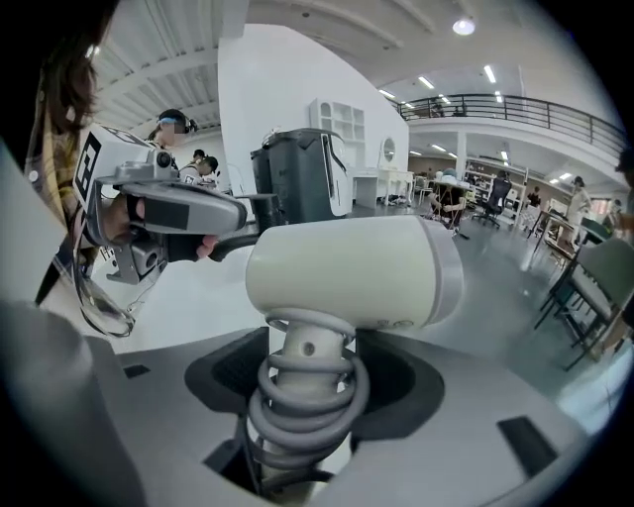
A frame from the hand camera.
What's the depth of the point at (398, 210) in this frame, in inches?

95.3

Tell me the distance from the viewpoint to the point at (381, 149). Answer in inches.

99.1

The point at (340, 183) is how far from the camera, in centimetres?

132.2

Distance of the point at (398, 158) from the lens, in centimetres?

279.4

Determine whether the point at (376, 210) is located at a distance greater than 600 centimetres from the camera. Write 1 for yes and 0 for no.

0

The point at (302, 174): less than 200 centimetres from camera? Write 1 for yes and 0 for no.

1

